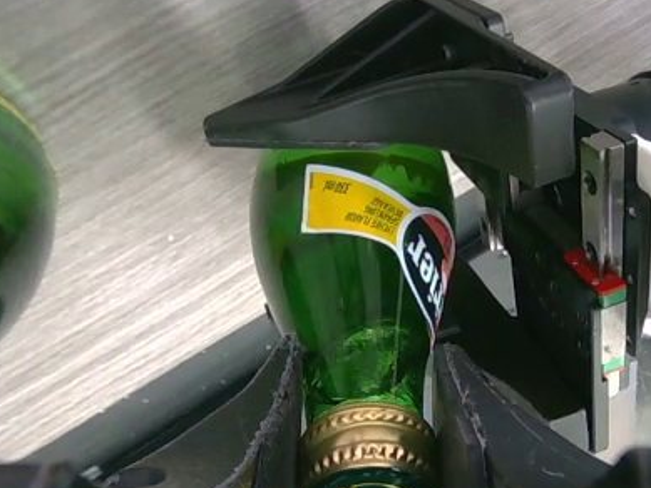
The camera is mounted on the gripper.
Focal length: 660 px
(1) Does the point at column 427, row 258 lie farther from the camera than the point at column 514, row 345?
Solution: No
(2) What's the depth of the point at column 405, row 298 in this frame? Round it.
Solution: 16 centimeters
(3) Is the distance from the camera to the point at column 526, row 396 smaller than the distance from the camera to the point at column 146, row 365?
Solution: Yes
